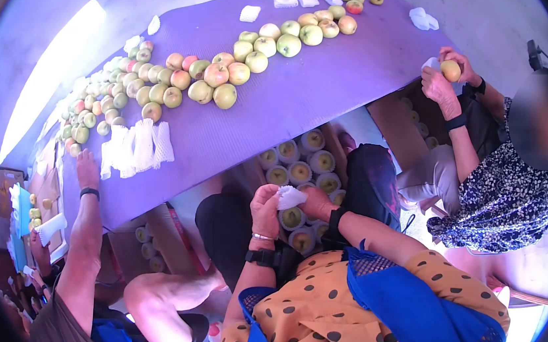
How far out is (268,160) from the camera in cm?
73.7

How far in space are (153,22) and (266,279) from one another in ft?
3.264

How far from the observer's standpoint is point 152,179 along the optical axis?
470 millimetres

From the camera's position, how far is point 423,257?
23.6 cm

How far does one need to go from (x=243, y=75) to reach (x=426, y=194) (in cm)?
62.4

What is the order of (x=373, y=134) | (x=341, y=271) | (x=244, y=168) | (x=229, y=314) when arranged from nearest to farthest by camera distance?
(x=341, y=271)
(x=229, y=314)
(x=244, y=168)
(x=373, y=134)

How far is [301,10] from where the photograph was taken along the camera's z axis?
0.590 metres

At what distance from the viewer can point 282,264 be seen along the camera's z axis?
0.394 meters

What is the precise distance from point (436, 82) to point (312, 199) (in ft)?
1.436

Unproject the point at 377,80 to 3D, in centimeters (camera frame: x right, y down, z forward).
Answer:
(29.0, -25.4, 47.5)

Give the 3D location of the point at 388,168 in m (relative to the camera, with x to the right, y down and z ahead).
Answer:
(0.256, -0.005, 0.403)

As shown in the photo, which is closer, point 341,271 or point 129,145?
point 341,271

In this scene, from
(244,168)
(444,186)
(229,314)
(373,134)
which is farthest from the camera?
(373,134)

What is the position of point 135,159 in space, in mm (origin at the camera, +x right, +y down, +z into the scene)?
(-383, -31, 463)

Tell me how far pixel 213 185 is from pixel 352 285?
0.767 m

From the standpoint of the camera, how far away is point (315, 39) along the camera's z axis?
0.493 metres

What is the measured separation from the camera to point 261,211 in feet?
1.327

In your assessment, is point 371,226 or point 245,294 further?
point 371,226

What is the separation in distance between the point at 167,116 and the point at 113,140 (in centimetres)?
21.5

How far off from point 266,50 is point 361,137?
0.594 meters

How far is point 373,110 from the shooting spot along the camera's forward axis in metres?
0.781

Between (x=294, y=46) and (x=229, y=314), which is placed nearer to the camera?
(x=229, y=314)

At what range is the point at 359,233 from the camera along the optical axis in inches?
14.90
